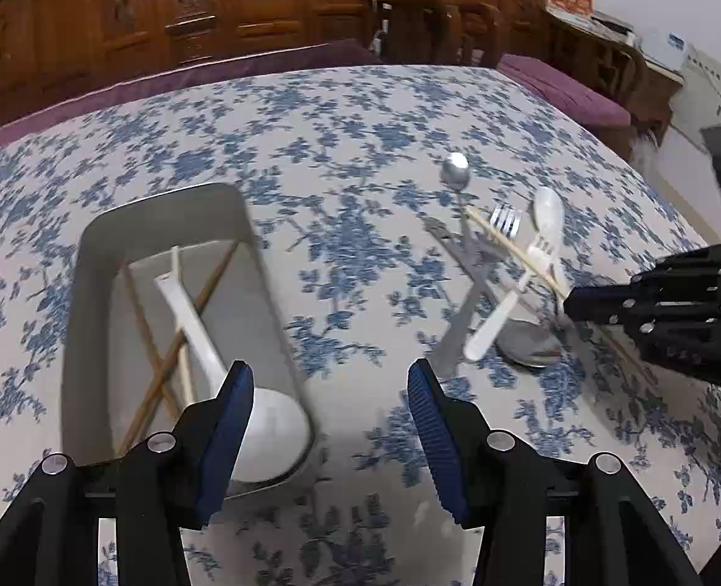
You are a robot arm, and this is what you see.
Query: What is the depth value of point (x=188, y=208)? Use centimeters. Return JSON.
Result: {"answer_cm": 25.4}
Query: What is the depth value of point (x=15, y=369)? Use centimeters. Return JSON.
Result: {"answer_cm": 19.0}
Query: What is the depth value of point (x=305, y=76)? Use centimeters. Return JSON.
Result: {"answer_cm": 54.3}
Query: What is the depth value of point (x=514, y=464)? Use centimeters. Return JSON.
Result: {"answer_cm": 7.1}
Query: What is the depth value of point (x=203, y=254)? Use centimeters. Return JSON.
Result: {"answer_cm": 27.2}
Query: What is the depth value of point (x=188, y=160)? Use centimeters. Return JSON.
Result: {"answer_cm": 36.4}
